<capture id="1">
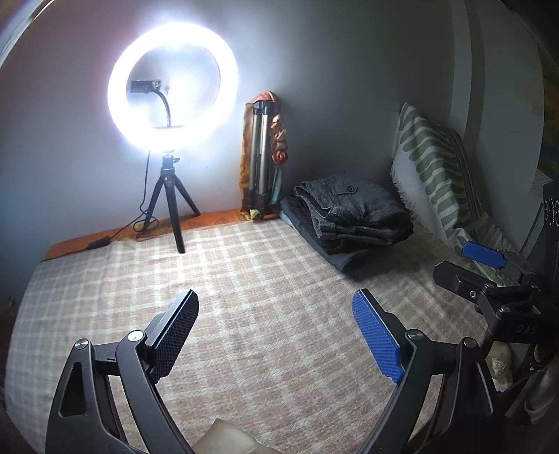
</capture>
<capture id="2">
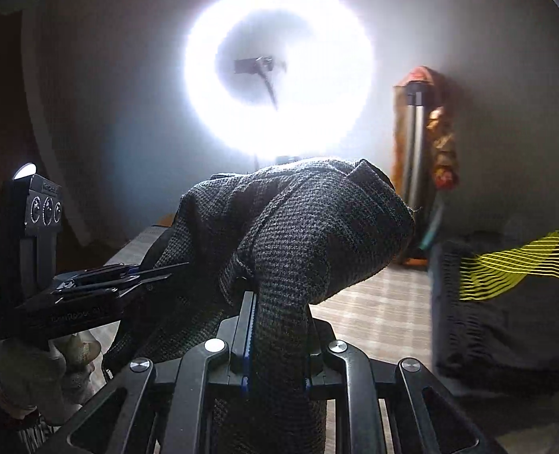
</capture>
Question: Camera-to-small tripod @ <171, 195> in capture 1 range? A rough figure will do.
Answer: The small tripod @ <171, 195> in capture 1 sits about 0.41 m away.

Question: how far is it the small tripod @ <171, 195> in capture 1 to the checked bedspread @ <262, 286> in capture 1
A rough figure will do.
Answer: Approximately 0.26 m.

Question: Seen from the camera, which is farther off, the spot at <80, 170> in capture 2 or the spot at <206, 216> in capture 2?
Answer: The spot at <80, 170> in capture 2, it's more distant.

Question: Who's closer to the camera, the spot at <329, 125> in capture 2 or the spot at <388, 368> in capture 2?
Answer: The spot at <388, 368> in capture 2 is nearer.

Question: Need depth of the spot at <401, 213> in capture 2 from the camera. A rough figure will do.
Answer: Close to 0.10 m.

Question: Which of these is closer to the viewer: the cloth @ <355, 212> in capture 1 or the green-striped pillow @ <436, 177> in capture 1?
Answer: I'd say the cloth.

